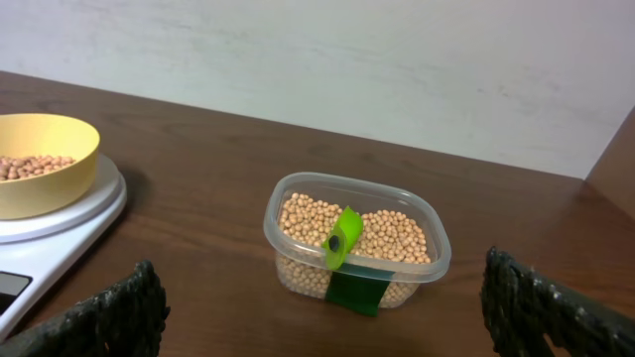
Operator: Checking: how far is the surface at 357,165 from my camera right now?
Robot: About 53.3 cm
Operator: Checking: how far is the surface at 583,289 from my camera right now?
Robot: About 37.9 cm
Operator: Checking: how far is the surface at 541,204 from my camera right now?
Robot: About 54.3 cm
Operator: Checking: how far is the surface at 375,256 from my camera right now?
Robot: About 28.2 cm
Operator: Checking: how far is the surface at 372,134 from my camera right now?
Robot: About 62.7 cm
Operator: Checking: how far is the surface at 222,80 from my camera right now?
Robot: About 57.8 cm
